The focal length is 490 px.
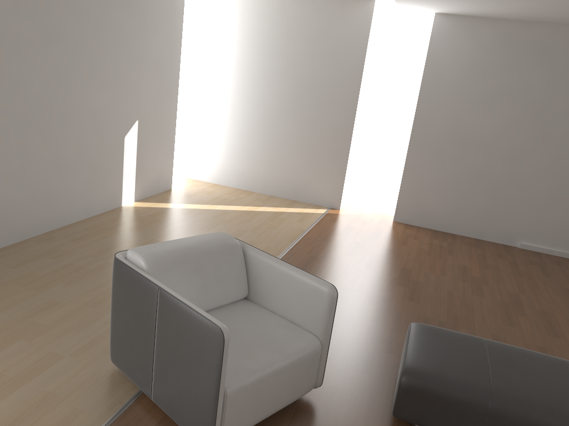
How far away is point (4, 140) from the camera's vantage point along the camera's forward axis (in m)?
3.78

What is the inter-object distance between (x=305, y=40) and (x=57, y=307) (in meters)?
4.39

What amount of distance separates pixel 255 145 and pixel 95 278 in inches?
136

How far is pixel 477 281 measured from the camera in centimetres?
464

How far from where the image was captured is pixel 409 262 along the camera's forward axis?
491cm

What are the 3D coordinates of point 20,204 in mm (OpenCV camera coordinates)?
(-2178, -66, 4062)

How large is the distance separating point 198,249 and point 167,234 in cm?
222

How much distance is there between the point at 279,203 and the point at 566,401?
4.42m

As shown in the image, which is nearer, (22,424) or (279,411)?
(22,424)

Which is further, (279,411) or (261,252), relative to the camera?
(261,252)

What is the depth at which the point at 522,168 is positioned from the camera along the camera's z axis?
570cm

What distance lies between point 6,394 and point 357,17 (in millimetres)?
5245

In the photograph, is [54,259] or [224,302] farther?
[54,259]

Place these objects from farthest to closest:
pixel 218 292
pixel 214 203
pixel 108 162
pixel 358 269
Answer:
pixel 214 203
pixel 108 162
pixel 358 269
pixel 218 292

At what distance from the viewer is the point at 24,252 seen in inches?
156

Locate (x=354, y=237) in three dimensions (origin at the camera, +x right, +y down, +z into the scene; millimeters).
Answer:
(772, 268, 5455)

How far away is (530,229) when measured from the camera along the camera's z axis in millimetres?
5822

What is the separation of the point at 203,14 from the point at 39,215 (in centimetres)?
357

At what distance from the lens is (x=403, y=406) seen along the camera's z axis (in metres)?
2.43

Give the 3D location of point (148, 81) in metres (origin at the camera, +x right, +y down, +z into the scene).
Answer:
(-1.49, -1.45, 5.42)

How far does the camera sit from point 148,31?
17.2 feet

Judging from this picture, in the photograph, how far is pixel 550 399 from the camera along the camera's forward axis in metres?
2.32

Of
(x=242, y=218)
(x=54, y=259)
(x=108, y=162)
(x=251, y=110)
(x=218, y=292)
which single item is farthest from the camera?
(x=251, y=110)
